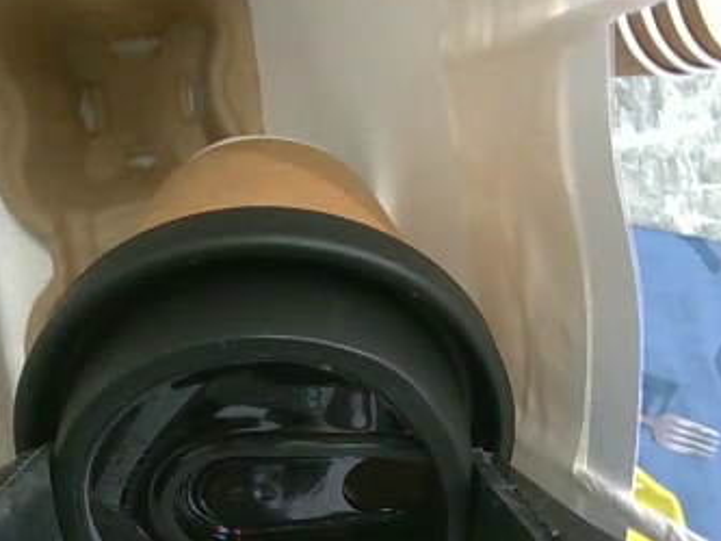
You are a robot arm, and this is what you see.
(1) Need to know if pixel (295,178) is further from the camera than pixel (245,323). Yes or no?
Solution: Yes
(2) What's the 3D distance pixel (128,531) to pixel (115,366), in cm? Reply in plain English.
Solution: Best guess: 3.2 centimeters.
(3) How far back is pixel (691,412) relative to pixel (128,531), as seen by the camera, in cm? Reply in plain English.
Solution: That's about 45.3 centimeters.
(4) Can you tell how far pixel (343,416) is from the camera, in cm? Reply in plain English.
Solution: It's 13.0 centimeters away.
